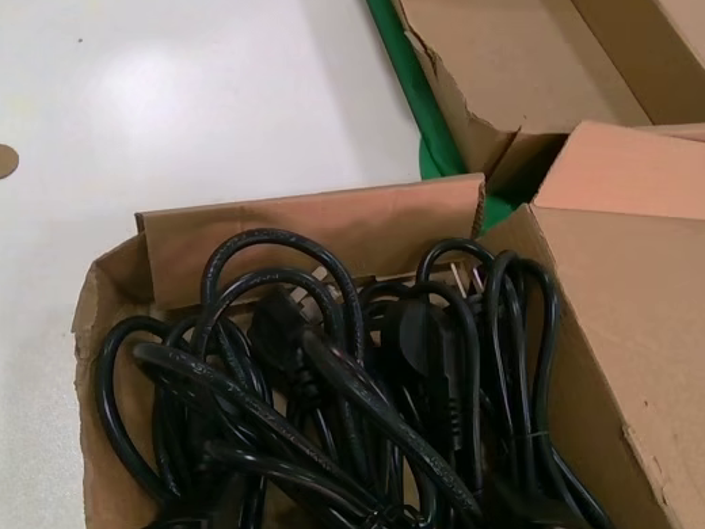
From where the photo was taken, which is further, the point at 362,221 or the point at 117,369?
the point at 362,221

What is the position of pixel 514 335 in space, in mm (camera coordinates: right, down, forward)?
(75, 33, 249)

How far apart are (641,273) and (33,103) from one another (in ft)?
1.219

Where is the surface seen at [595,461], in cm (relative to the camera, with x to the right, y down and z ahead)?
(11.2, 9.1, 24.5)

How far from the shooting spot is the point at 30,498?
212 millimetres

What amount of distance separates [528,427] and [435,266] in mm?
104

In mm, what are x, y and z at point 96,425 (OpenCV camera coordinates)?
(-99, 62, 198)

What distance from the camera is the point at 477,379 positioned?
233 mm

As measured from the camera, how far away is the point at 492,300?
0.250 metres

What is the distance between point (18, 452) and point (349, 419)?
15.8cm

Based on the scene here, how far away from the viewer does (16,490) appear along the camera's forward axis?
0.212m

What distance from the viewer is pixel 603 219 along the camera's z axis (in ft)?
1.053

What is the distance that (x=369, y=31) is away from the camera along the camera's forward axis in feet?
1.339

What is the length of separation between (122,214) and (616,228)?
0.285 m

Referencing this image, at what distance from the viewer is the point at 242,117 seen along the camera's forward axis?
1.117ft

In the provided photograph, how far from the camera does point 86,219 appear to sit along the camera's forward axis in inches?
11.10

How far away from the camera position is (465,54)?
40.9 cm

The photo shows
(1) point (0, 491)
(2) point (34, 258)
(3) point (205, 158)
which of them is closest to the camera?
(1) point (0, 491)

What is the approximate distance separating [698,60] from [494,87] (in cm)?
14.0

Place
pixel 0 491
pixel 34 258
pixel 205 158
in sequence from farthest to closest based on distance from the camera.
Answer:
pixel 205 158, pixel 34 258, pixel 0 491

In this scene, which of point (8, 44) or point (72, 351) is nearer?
point (72, 351)

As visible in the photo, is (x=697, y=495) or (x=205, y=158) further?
(x=205, y=158)

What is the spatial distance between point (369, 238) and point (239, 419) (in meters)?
0.139
